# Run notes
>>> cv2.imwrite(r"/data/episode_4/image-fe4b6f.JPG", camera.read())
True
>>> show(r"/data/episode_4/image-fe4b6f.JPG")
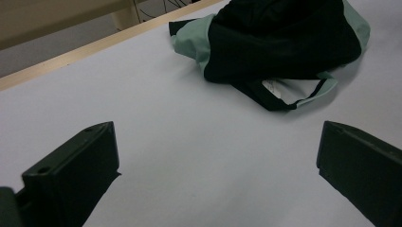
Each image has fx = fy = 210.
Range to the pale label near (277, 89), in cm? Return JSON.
{"answer_cm": 24.8}
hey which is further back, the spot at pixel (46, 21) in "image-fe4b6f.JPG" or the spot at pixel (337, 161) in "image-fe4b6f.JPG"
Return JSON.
{"answer": "spot at pixel (46, 21) in \"image-fe4b6f.JPG\""}
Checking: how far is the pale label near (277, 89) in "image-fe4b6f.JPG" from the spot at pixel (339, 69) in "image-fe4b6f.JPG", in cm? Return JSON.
{"answer_cm": 11.1}
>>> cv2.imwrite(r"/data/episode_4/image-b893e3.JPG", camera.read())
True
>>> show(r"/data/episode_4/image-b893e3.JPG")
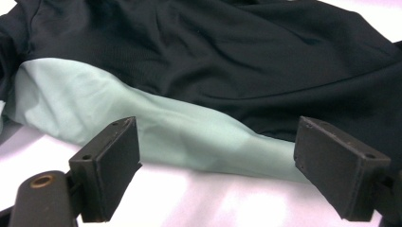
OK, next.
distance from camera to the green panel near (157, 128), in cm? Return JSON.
{"answer_cm": 14.5}
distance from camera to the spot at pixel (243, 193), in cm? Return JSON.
{"answer_cm": 14.5}
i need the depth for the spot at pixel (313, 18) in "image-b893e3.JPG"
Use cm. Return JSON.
{"answer_cm": 17.2}
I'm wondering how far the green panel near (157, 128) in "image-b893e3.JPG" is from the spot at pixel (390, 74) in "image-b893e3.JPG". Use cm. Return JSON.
{"answer_cm": 16.8}
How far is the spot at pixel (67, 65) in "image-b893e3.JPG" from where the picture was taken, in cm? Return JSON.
{"answer_cm": 16.2}
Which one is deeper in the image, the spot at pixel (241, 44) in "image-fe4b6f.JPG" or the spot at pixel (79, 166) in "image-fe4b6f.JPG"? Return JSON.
{"answer": "spot at pixel (241, 44) in \"image-fe4b6f.JPG\""}
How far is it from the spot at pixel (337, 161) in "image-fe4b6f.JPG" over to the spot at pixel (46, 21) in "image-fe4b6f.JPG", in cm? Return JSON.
{"answer_cm": 171.1}
